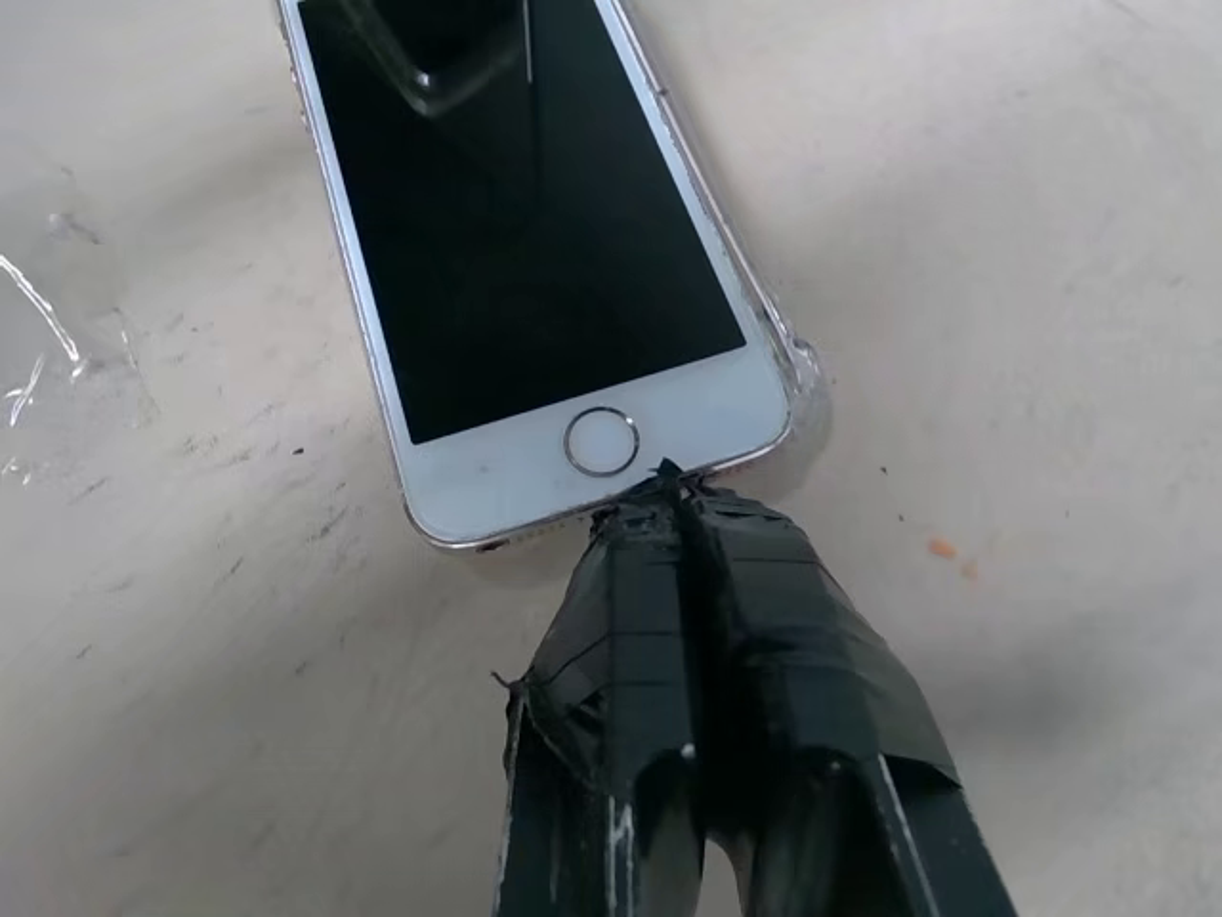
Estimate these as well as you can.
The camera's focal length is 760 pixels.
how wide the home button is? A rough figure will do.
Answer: About 11 mm.
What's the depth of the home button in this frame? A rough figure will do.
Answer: It's roughly 111 mm from the lens.
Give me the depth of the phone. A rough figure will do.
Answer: About 116 mm.
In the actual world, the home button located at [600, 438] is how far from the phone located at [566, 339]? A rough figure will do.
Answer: The distance is about 17 mm.
